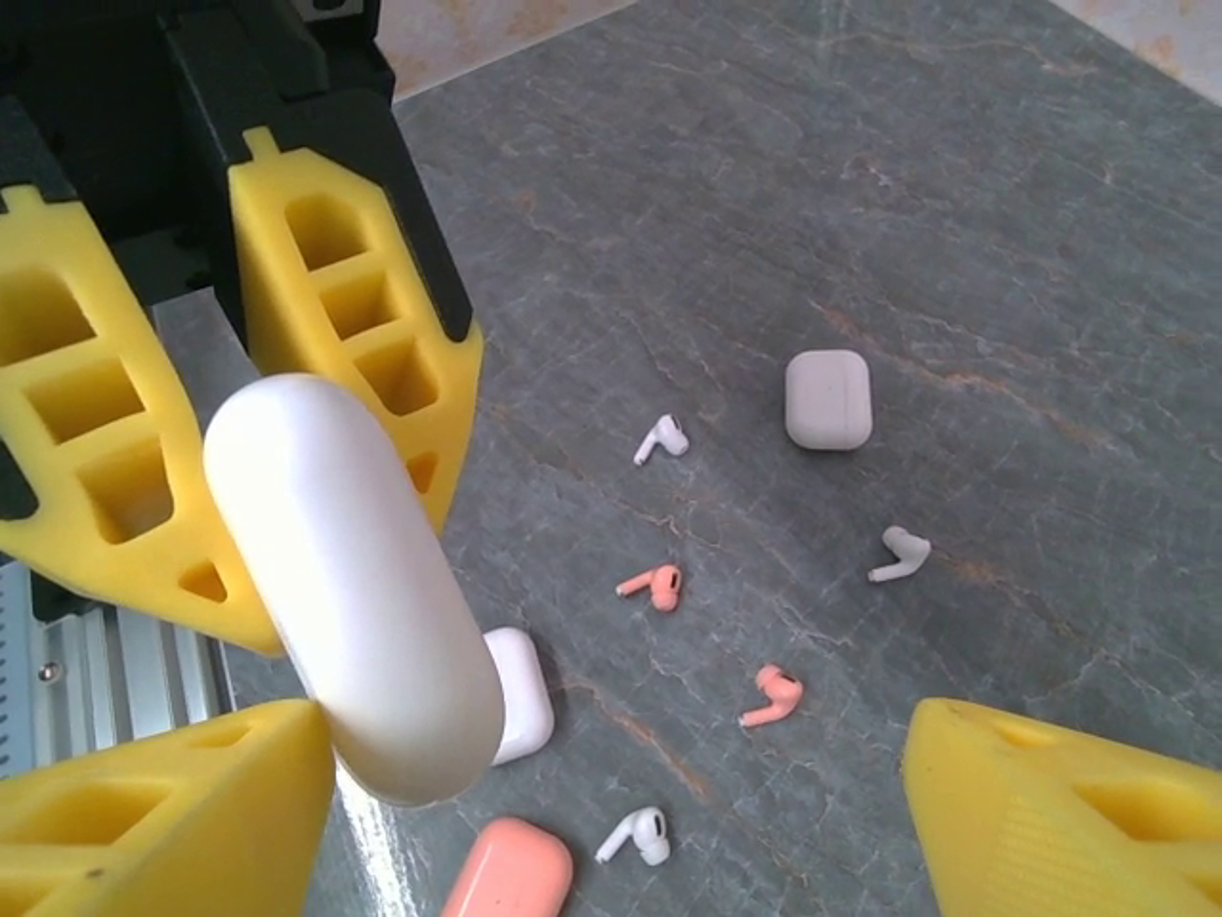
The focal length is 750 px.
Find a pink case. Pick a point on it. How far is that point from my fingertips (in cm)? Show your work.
Where the fingertips would meet: pixel (621, 733), depth ≈ 9.3 cm
Pink case: pixel (508, 874), depth ≈ 31.0 cm
Ahead = object depth - fingertip depth = 31.0 - 9.3 = 21.7 cm
Right of the fingertips ≈ -4.6 cm
Down from the fingertips ≈ 14.1 cm
Distance = √(ahead² + right² + down²) = √(21.7² + (-4.6)² + 14.1²) = 26.3 cm
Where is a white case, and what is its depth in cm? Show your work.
Pixel: (829, 400)
Edges: (785, 400), (871, 400)
Size in the image = 871 - 785 = 86 px
True size ≈ 4.5 cm
Distance from the camera = focal length · true size / size in the image = 750 · 4.5 / 86 = 39.2 cm
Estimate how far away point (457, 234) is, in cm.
52.7
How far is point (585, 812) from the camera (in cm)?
33.2
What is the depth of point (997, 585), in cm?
35.6
